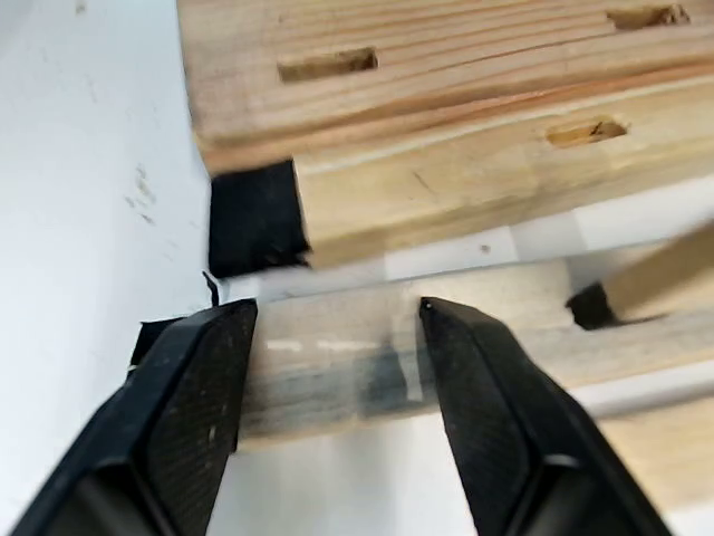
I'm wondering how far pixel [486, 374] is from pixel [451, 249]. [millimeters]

68 mm.

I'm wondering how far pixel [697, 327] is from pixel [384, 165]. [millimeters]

108 mm.

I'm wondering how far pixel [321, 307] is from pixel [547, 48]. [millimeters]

121 mm.

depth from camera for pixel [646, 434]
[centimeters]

9.6 cm.

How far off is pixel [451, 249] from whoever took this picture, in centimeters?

12.2 cm.

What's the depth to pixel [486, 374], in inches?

2.5 in.

